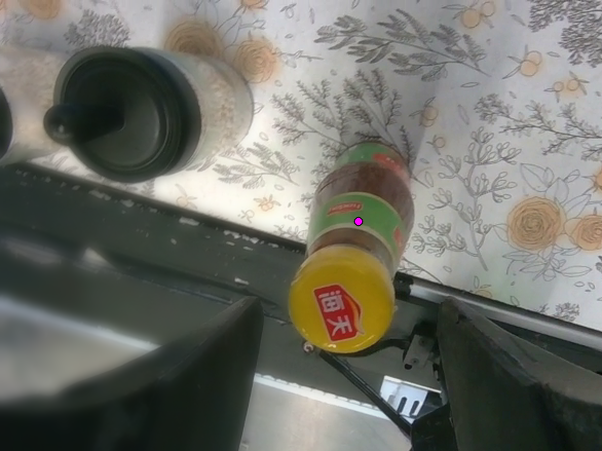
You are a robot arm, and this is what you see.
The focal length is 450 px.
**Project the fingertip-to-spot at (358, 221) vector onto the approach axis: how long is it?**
32 mm

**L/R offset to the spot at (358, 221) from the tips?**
4 mm right

